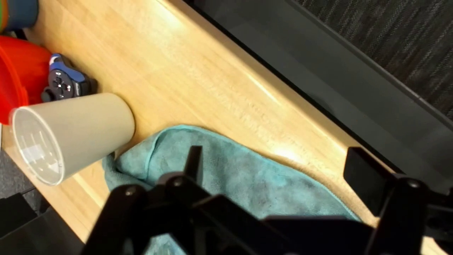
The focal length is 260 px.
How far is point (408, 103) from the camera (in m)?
1.110
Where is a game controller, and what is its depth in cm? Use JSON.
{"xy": [67, 79], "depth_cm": 36.5}
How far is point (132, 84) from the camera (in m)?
0.362
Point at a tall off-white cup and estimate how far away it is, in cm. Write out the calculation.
Pixel: (78, 131)
Edge pixels: (68, 99), (81, 169)
Span in the image = √((81 − 68)² + (169 − 99)²) = 71 px
Actual span ≈ 8.9 cm
Distance from the camera = focal length × actual span / span in the image = 260 × 8.9 / 71 = 32.6 cm
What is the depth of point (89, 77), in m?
0.401
